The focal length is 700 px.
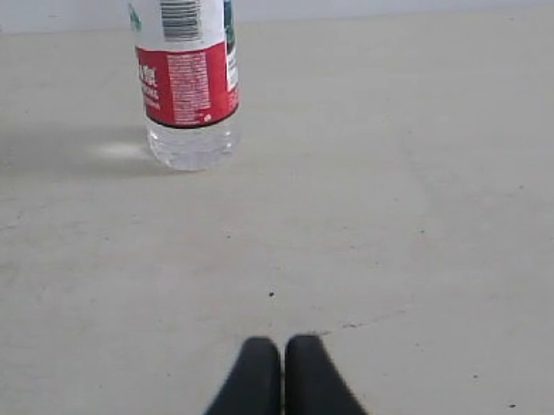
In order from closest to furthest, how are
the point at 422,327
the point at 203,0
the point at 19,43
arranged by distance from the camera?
1. the point at 422,327
2. the point at 203,0
3. the point at 19,43

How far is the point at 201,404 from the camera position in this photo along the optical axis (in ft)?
1.057

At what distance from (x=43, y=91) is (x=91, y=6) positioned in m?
0.123

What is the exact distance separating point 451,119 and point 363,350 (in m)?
0.236

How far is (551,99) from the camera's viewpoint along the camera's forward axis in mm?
533

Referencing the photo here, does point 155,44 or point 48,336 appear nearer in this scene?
point 48,336

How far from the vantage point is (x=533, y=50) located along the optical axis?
1.979ft

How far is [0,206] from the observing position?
17.65 inches

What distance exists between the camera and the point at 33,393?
0.331m

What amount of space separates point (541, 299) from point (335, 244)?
4.55 inches

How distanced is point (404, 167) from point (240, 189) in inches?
4.39

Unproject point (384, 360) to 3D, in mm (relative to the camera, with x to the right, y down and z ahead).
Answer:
(52, 74, 338)

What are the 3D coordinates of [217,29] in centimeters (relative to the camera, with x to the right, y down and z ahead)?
(-3.7, -11.2, 43.9)

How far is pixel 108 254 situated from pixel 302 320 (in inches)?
4.90

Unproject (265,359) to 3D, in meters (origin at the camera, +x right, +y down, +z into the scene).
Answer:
(-0.002, 0.023, 0.109)

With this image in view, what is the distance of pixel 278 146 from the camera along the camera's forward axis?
0.493 meters

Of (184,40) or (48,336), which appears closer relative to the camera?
(48,336)

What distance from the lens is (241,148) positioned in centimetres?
49.4

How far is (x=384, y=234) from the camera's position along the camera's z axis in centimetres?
41.2

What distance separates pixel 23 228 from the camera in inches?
16.89

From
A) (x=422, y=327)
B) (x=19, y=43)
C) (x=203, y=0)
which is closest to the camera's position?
(x=422, y=327)

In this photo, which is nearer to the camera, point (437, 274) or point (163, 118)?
point (437, 274)

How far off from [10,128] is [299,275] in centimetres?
27.0
